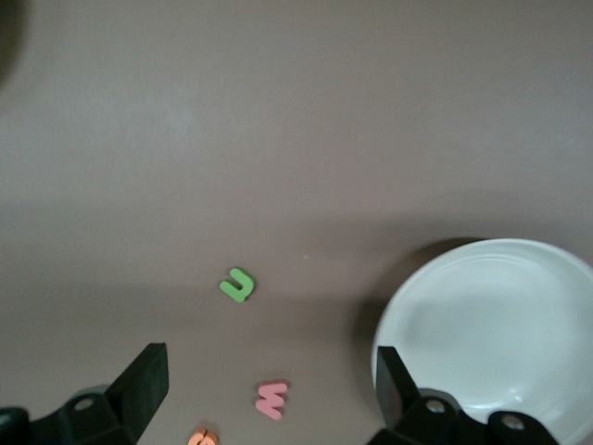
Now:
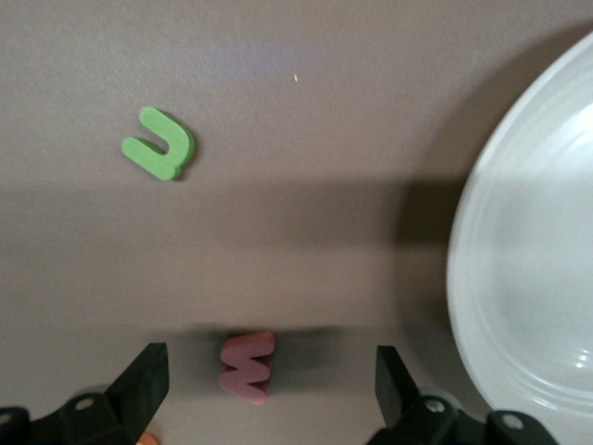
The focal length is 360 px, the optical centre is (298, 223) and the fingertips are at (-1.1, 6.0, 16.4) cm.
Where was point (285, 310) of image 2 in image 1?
[294, 368]
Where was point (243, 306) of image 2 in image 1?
[272, 364]
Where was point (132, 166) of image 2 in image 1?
[224, 295]
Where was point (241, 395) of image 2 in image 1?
[268, 414]
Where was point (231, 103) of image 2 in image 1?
[274, 266]
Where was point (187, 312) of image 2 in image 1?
[242, 367]
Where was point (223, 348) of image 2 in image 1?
[260, 386]
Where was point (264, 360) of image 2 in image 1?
[281, 395]
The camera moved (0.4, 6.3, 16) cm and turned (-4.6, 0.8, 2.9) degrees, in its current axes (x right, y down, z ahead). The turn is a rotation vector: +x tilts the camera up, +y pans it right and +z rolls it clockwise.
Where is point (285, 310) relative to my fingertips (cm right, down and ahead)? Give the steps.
Match in image 1: (294, 368)
Lens distortion: small
Without the rotation = (294, 368) rotated by (4.6, -0.8, -2.9) degrees = (296, 336)
Shift in y = 336 - 310 = 26 px
Pixels from centre = 336 - 223 = 113 px
Depth = (focal length · move down - pixels from centre · move ahead) / shift = (360 · 6.3 - 113 · 16) / 26 = (2268 - 1808) / 26 = 460 / 26 = 17.7 cm
Right of the camera = (x - centre x) · depth / focal length = (285 - 298) · 17.7 / 360 = -0.6 cm
Down from the camera = (y - centre y) · depth / focal length = (310 - 223) · 17.7 / 360 = 4.3 cm
Offset = (right, down, depth) - fingertips = (-0.6, 4.3, 17.7) - (-1.1, 6.0, 16.4) = (0.5, -1.7, 1.3) cm
Between the fingers? no
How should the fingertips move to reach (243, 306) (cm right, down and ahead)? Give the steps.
Match in image 1: (272, 364)
Lens distortion: small
Without the rotation = (272, 364) rotated by (4.6, -0.8, -2.9) degrees = (274, 333)
Shift in x = 274 - 243 = 31 px
Pixels from centre = 274 - 298 = -24 px
Depth = (focal length · move right - pixels from centre · move ahead) / shift = (360 · 0.4 - (-24) · 16) / 31 = (144 - (-384)) / 31 = 528 / 31 = 17.0 cm
Right of the camera = (x - centre x) · depth / focal length = (243 - 298) · 17.0 / 360 = -2.6 cm
Down from the camera = (y - centre y) · depth / focal length = (306 - 223) · 17.0 / 360 = 3.9 cm
Offset = (right, down, depth) - fingertips = (-2.6, 3.9, 17.0) - (-1.1, 6.0, 16.4) = (-1.5, -2.1, 0.6) cm
Between the fingers? no
